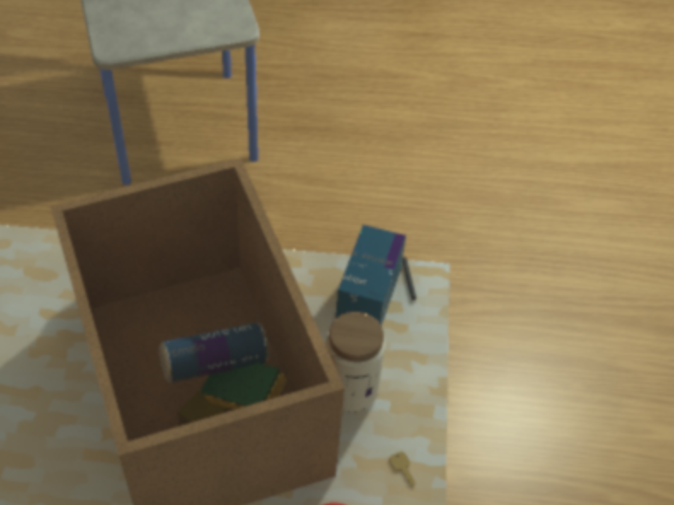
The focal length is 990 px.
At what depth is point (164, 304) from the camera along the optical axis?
4.709 feet

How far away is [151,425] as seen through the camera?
1.309m

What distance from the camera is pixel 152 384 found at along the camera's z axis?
1.349 meters

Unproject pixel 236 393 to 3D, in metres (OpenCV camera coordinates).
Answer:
(-0.128, 0.178, 1.241)

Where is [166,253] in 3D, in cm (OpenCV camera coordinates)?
(-24.3, 0.1, 139.7)

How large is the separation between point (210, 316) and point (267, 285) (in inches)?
5.82

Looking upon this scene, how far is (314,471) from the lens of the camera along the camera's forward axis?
49.06 inches

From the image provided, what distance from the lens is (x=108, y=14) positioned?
261.4cm

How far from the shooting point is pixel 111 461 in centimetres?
127.5

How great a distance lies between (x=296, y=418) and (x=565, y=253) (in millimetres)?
1776

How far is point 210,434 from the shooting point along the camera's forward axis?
1.078 m

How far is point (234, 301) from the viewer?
144.5cm

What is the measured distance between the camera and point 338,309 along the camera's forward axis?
4.594ft

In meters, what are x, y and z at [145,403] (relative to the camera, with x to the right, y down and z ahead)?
(-0.261, 0.206, 1.330)

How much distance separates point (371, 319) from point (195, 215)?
0.289m
